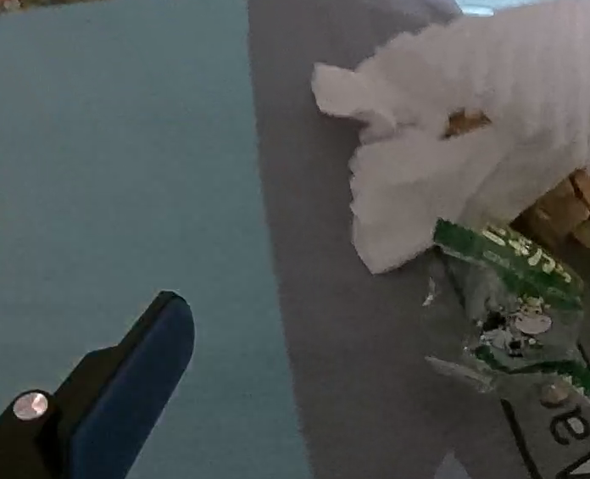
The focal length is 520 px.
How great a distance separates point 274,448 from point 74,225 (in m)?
0.124

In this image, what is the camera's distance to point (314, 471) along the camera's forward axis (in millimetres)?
146

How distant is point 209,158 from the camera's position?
0.242 m

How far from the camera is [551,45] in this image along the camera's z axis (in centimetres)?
15.5

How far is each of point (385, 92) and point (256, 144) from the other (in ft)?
0.219

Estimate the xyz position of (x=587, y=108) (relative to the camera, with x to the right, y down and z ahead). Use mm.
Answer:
(90, -39, 140)

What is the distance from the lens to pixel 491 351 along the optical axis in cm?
15.4

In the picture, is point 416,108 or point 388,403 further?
point 416,108

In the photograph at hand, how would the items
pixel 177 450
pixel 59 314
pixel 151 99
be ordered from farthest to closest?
pixel 151 99, pixel 59 314, pixel 177 450

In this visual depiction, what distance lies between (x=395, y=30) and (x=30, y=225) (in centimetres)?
26.4

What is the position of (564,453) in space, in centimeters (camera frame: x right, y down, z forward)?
(8.2, 7.4, 14.3)

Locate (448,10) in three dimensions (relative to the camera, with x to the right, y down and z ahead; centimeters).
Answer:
(11.5, -17.6, 36.1)

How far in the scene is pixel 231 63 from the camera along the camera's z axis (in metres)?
0.298

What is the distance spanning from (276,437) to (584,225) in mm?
141

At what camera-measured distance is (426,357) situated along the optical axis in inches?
6.78

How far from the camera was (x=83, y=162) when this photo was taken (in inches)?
9.37

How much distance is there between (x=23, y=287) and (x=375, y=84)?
0.609ft

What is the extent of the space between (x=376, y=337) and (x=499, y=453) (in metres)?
0.058

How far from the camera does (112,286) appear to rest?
191 millimetres

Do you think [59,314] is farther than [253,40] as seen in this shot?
No

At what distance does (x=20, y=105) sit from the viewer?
269 mm

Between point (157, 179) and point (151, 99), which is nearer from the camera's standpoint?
point (157, 179)

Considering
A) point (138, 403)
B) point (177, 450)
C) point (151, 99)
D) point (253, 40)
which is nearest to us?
point (138, 403)
